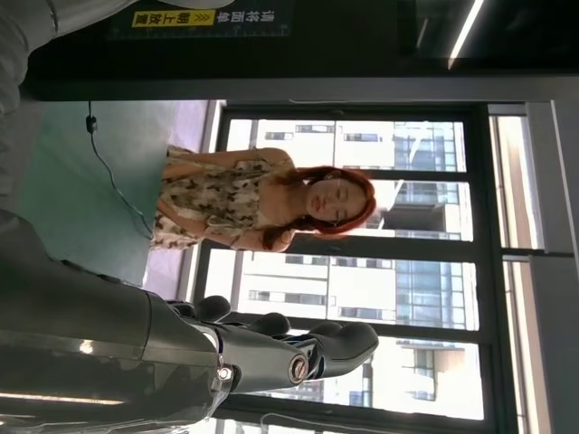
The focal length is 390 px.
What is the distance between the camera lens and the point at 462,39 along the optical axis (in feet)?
1.240

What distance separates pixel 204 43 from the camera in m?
0.402

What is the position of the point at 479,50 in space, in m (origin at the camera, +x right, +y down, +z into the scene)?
(0.179, -0.157, 0.374)

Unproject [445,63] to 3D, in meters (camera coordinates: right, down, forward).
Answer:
(0.146, -0.144, 0.372)

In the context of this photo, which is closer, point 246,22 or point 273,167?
point 246,22

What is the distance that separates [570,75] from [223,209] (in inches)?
37.50

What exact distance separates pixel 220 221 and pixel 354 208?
1.337 ft

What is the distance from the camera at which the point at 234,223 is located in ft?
3.919

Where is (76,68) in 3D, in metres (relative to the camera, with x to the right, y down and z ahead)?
(-0.229, -0.160, 0.408)

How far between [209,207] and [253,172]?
6.91 inches

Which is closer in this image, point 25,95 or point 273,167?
point 25,95

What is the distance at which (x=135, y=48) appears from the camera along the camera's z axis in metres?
0.408

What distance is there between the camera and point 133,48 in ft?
1.341

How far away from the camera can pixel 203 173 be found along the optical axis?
120.3 cm

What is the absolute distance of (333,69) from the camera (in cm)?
38.0

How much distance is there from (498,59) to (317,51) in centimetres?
16.9

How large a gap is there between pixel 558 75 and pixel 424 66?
0.119 m

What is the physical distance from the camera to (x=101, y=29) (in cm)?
42.0

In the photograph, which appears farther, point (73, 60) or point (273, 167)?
point (273, 167)

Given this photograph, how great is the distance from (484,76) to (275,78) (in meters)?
0.195

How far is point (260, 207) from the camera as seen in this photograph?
120.2cm
